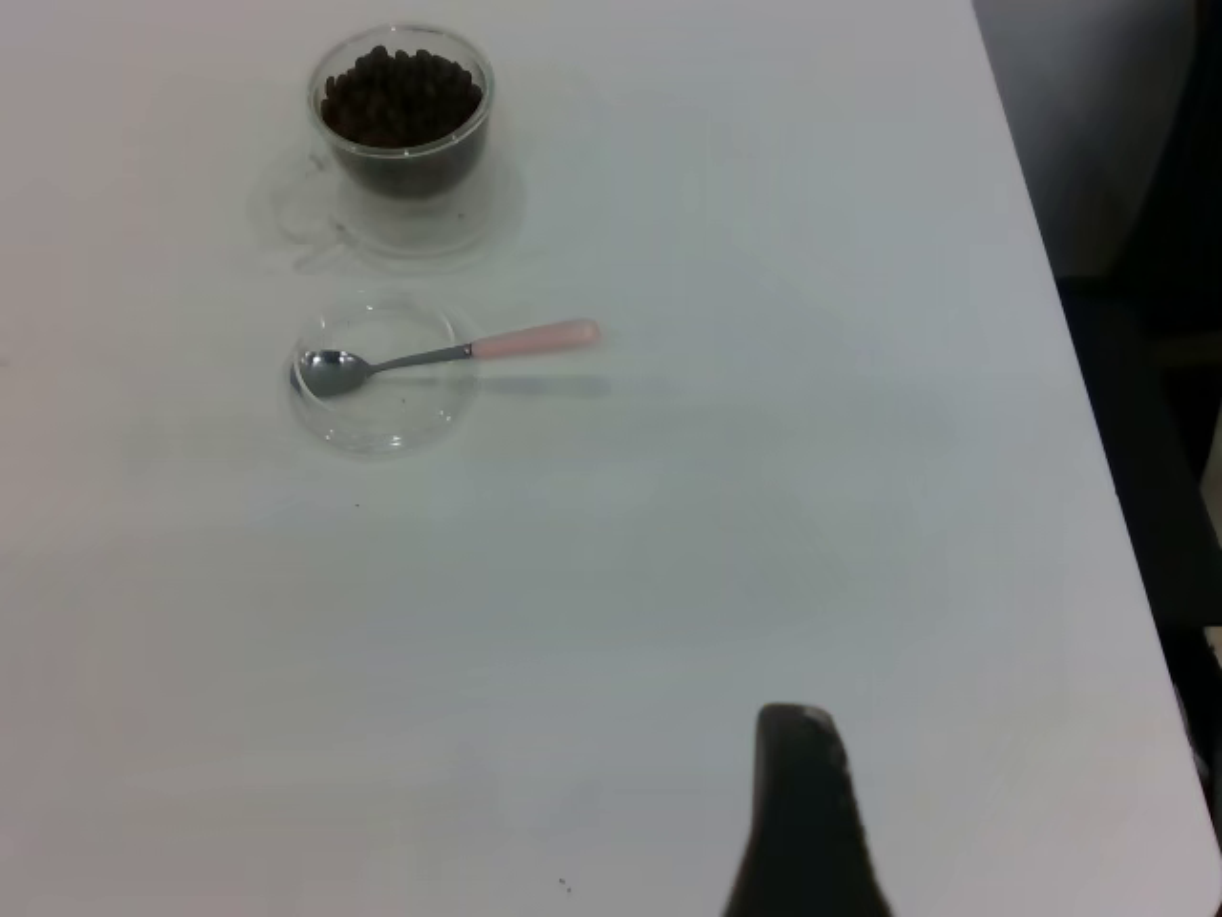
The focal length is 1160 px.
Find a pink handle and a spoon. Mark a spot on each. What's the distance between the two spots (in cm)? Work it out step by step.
Pink handle: pixel (579, 333), depth ≈ 52.8 cm
Spoon: pixel (333, 373), depth ≈ 54.1 cm
Offset across the image ≈ 11.6 cm
Depth offset = 54.1 - 52.8 = 1.3 cm
Distance = √(offset across the image² + depth offset²) = √(11.6² + 1.3²) = 11.7 cm
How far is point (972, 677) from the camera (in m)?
0.47
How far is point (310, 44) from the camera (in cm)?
64.6
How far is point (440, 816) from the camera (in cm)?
44.5
